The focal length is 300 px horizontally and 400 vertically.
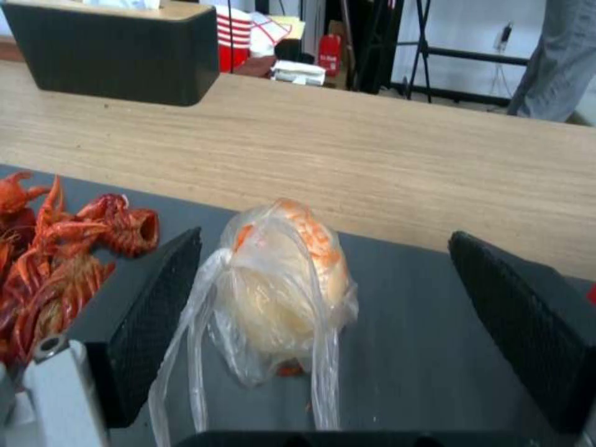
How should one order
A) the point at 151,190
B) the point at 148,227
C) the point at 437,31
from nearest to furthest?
the point at 148,227
the point at 151,190
the point at 437,31

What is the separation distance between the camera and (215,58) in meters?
0.421

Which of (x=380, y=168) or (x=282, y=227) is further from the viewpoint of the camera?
(x=380, y=168)

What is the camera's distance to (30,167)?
288mm

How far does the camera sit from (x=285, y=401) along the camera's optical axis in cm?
16.4

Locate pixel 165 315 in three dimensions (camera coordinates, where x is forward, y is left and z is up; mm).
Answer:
(92, 41, -21)

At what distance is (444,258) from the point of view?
23.4 cm

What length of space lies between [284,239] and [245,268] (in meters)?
0.023

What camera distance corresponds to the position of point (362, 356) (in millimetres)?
181

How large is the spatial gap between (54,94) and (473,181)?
513mm

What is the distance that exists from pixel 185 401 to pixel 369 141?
0.276m

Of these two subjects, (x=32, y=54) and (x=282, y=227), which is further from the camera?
(x=32, y=54)

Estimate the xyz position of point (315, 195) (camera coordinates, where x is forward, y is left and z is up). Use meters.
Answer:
(0.280, -0.015, 0.020)

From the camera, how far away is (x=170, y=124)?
0.353 metres

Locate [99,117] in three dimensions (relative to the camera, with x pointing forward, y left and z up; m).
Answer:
(0.355, 0.238, 0.096)

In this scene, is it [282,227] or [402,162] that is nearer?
[282,227]

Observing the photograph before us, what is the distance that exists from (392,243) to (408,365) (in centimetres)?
8.3

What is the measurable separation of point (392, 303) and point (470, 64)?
7.972 ft

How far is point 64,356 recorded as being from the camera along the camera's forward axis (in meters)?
0.064

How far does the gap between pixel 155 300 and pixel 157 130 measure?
0.301 m

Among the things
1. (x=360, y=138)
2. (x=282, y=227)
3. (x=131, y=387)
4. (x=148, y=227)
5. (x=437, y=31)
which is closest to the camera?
(x=131, y=387)

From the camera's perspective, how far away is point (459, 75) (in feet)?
7.156

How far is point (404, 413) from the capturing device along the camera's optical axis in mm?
162
